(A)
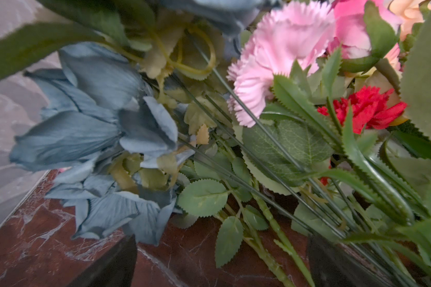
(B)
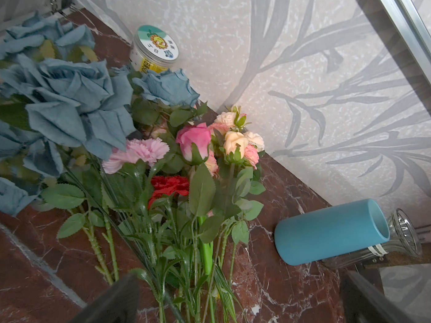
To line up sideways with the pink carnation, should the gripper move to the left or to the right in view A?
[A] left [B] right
B
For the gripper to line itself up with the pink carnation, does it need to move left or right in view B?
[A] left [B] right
A
